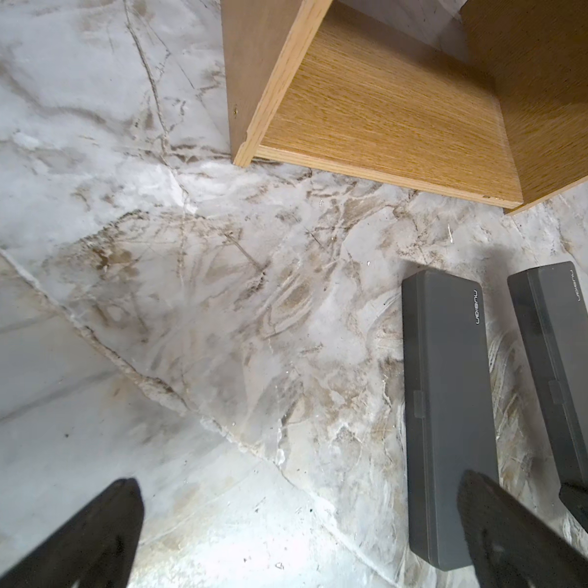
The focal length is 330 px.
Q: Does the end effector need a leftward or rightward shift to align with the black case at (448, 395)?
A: right
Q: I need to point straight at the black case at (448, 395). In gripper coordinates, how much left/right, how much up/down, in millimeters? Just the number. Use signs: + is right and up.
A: 110, -78
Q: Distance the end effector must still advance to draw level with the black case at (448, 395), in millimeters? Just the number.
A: 128
